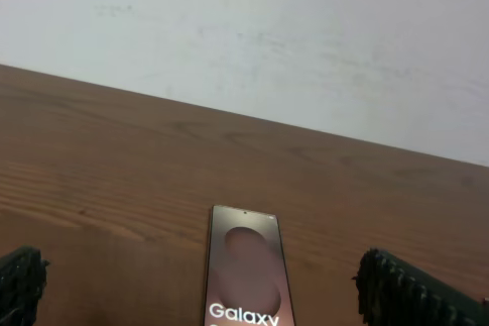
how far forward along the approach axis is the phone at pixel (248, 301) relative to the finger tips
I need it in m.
~0.118 m

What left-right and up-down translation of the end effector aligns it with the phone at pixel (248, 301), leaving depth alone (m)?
0.037 m to the right, 0.159 m down

